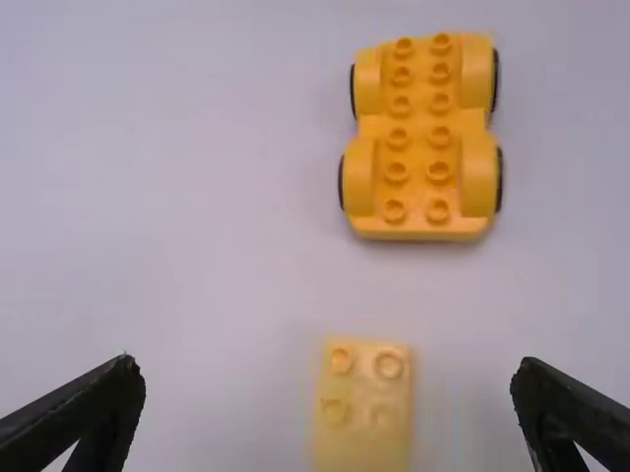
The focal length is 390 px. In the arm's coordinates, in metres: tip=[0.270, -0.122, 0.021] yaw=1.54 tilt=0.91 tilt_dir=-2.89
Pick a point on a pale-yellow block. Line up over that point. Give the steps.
Pale-yellow block: pixel (363, 418)
Going straight down, the gripper lands at: (362, 385)
Error right in the picture ~ -0.001 m
Error up in the picture ~ -0.010 m
Picture right, in the arm's axes = (cos(yaw), sin(yaw)) = (cos(1.54), sin(1.54)) = (0.031, 1.000)
Picture up, in the arm's axes = (-sin(yaw), cos(yaw)) = (-1.000, 0.031)
Move = error right * picture right + error up * picture up = -0.001 * (0.031, 1.000) + (-0.010) * (-1.000, 0.031) = (0.010, -0.001) m
New position = tip + move = (0.270, -0.122) + (0.010, -0.001) = (0.280, -0.123) m
Distance to move = sqrt(0.010**2 + (-0.001)**2) = 0.010 m
Lined up already (within 0.02 m)? 0.010 < 0.02, so yes
